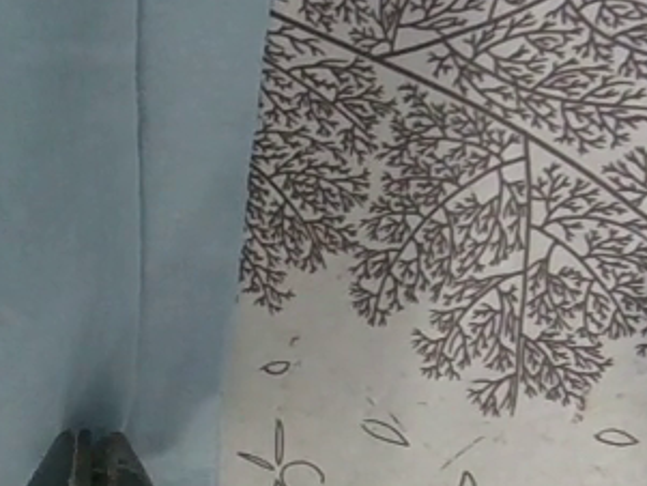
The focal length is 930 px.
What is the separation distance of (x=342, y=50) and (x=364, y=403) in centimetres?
5.2

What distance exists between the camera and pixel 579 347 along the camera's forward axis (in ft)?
0.473

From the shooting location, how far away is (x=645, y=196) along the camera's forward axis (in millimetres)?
139

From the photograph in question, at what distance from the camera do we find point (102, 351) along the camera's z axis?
0.459 feet

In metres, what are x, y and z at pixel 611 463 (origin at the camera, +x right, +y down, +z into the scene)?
(0.042, 0.033, 0.149)

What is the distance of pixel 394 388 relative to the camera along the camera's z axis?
5.69 inches

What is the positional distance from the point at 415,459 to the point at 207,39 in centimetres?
7.0

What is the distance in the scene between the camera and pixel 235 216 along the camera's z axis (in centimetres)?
13.7

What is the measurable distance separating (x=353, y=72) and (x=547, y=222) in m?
0.034

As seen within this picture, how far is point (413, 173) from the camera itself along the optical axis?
137 millimetres

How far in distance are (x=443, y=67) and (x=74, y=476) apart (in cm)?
7.3

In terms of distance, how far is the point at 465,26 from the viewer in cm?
13.3

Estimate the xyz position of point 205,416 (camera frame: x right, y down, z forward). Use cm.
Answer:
(-1.8, 2.7, 14.4)

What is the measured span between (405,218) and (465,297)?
1.5cm

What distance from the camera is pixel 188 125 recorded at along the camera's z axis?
0.437ft

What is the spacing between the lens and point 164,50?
0.131 m

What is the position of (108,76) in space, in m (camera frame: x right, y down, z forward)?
(-0.030, -0.024, 0.130)
